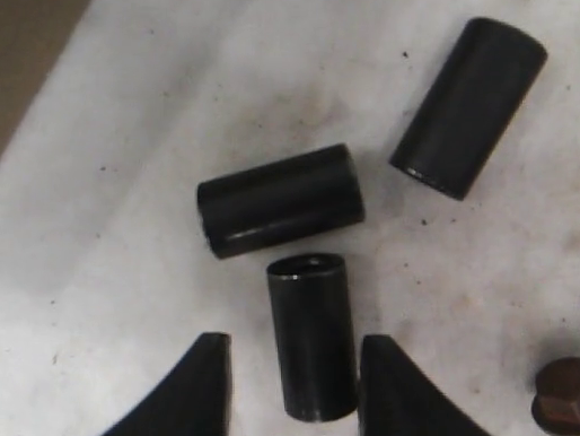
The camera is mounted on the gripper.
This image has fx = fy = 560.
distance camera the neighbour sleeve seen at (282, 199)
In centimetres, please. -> About 12.1 centimetres.
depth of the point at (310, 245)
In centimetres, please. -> About 13.8 centimetres.
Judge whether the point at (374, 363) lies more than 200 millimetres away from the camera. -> No.
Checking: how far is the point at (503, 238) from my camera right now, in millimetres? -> About 136 millimetres.
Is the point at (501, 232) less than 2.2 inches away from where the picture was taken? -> No.
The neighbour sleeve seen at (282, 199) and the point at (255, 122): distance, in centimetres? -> About 2.4 centimetres.
